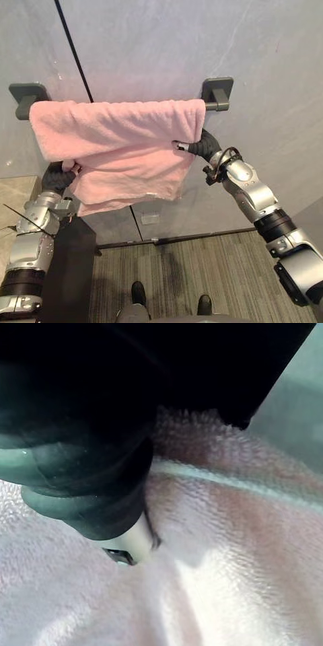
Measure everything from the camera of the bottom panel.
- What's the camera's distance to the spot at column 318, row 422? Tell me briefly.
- Estimated at 11.8 cm.
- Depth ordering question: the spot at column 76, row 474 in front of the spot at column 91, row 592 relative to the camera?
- Yes.
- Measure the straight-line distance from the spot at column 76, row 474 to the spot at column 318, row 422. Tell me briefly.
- ~13.5 cm
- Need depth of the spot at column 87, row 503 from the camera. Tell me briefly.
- 6.3 cm, roughly.
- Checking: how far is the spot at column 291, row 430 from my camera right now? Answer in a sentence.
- Its depth is about 11.3 cm.
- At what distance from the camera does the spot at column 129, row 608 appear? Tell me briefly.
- Somewhere near 12.7 cm.
